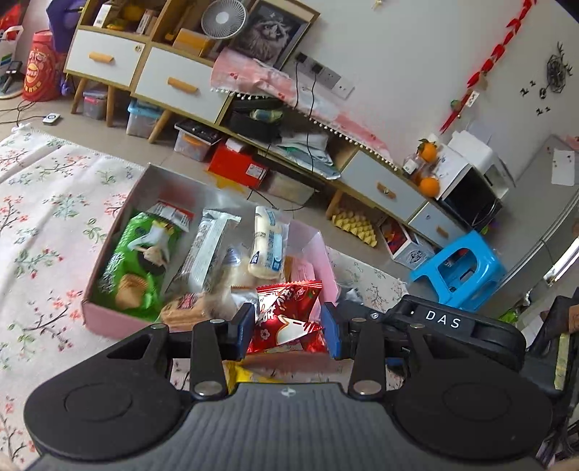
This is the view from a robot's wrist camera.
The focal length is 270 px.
1. depth from camera for the cream roll @ <266, 246>
In meters, please.
0.296 m
2. Tell which is farther away: the pink box @ <119, 319> or the green biscuit bag @ <136, 265>.
The green biscuit bag
3. Seen from the camera, which is farther off, the white-wrapped bar @ <208, 250> or the red foil snack packet @ <288, 319>?
The white-wrapped bar
